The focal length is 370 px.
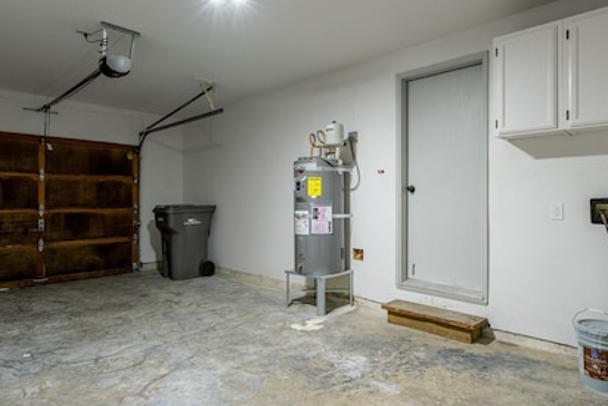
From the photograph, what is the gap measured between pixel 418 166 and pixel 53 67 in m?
4.26

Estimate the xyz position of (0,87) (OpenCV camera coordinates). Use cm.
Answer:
(-415, -158, 508)

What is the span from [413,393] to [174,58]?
12.6ft

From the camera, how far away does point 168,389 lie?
7.69ft

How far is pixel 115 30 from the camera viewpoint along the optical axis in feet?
10.9

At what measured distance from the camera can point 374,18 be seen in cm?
313

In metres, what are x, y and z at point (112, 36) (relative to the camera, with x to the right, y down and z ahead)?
(-1.78, -1.56, 3.46)

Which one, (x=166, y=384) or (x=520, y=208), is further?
(x=520, y=208)

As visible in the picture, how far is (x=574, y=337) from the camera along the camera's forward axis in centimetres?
274

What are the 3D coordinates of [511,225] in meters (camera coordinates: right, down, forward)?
(1.71, 0.18, 3.05)

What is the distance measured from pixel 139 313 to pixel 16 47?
297 cm

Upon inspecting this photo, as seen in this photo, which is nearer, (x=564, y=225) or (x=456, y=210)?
(x=564, y=225)

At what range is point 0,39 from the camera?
353 centimetres

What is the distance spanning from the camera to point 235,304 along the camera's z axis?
4.29 meters

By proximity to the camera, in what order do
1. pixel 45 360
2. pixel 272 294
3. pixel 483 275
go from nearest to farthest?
pixel 45 360 < pixel 483 275 < pixel 272 294

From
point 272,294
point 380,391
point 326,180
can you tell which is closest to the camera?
point 380,391

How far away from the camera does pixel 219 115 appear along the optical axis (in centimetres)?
612

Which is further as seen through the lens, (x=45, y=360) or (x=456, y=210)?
(x=456, y=210)

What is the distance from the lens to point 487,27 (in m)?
3.18

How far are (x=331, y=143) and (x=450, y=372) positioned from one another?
8.15 feet

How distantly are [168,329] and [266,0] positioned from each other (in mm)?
2953

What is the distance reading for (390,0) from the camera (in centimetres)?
285

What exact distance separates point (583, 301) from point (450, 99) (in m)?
2.01
